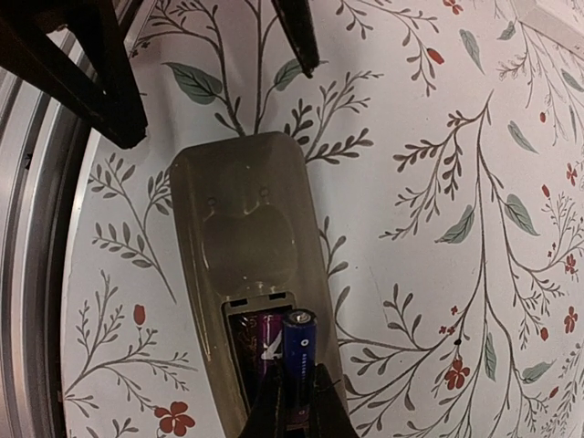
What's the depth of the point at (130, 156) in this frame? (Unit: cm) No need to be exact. 12 centimetres.
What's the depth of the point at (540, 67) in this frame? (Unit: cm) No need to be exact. 15 centimetres.
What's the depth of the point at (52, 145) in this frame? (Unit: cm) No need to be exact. 12 centimetres.
